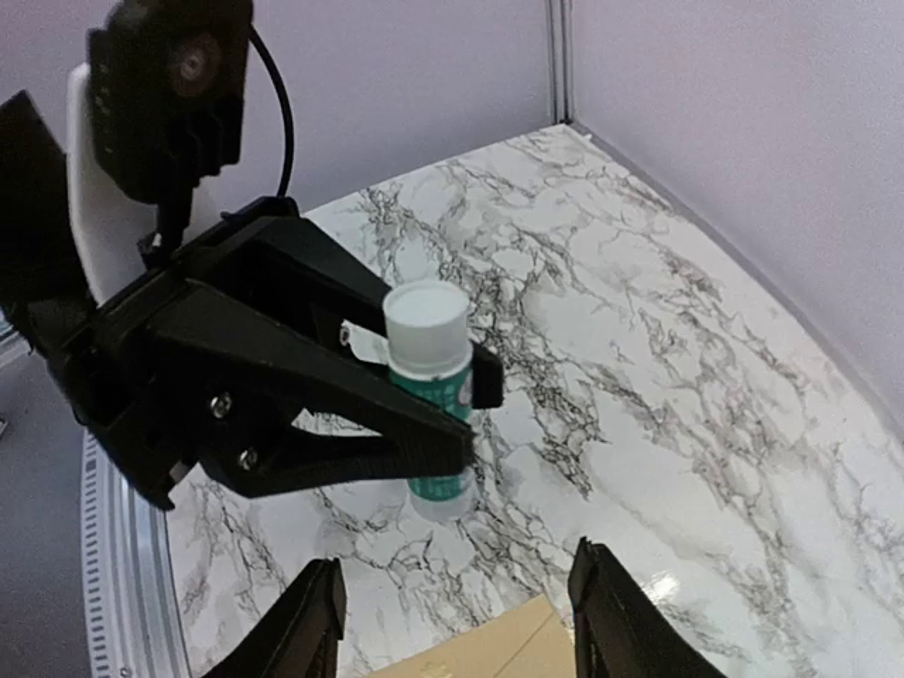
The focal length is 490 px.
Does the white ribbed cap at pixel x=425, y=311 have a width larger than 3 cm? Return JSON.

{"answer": false}

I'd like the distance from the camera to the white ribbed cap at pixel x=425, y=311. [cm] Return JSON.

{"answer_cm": 10.4}

